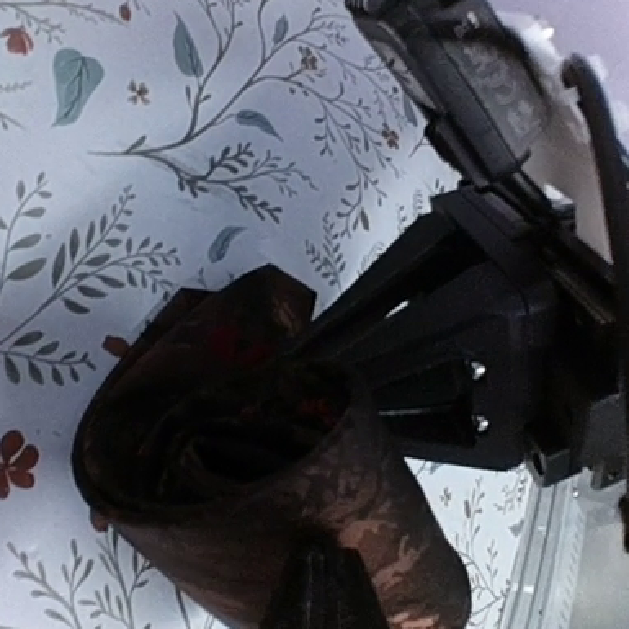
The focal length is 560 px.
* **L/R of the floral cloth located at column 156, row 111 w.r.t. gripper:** left
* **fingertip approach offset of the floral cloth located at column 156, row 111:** 13.8 cm
